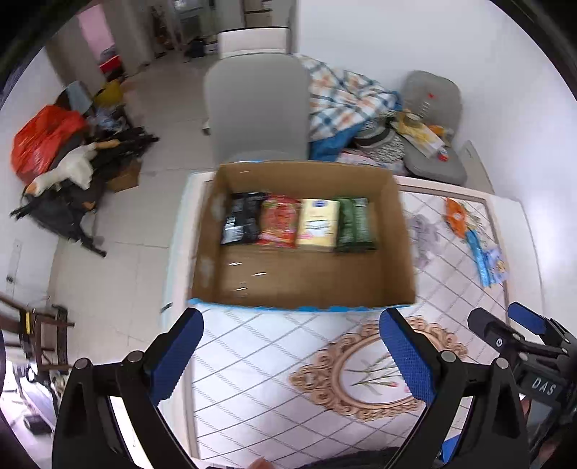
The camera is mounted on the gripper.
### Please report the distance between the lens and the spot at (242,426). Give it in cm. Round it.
About 30 cm.

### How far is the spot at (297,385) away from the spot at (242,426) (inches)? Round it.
About 5 in.

